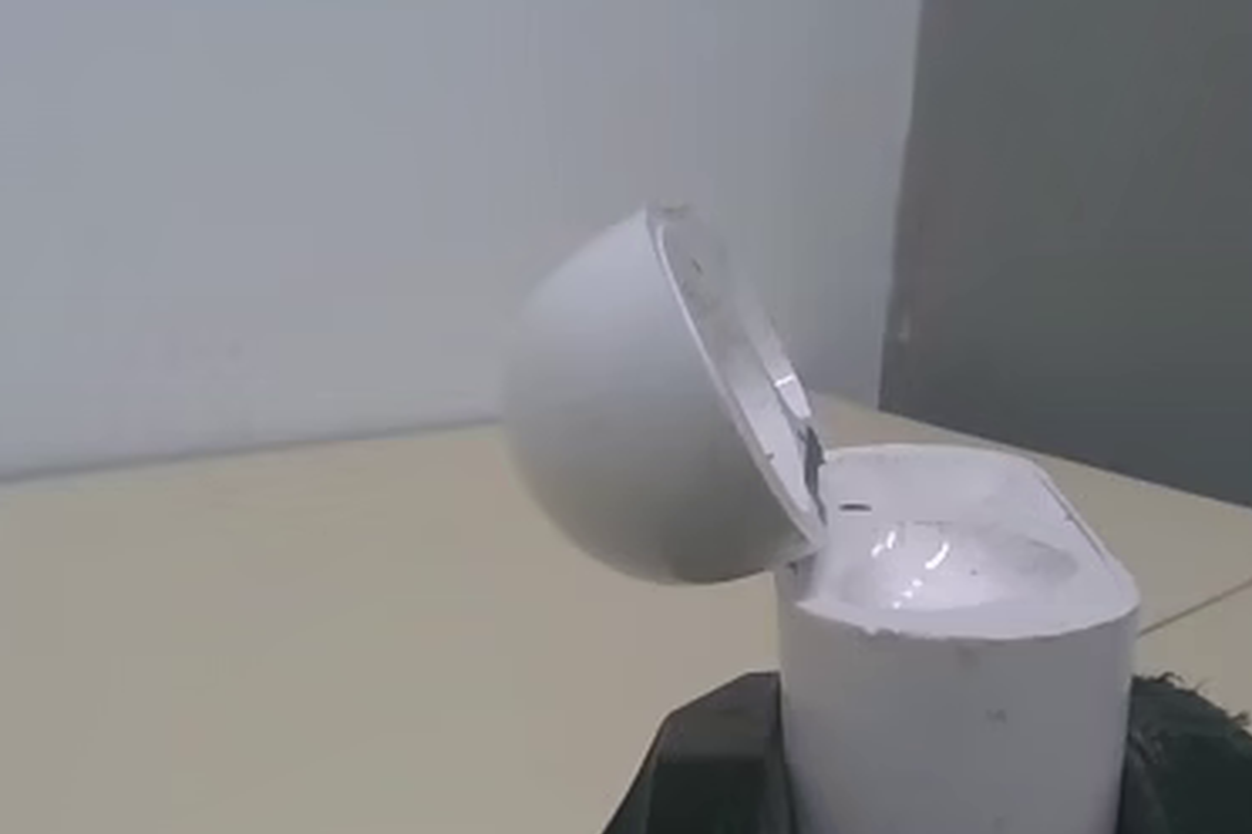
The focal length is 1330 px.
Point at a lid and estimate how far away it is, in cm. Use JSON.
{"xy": [657, 408], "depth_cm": 6.9}
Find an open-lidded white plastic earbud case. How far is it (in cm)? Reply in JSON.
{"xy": [994, 751], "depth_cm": 7.0}
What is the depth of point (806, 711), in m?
0.07
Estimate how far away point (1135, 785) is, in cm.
7.6
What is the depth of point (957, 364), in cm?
92.9
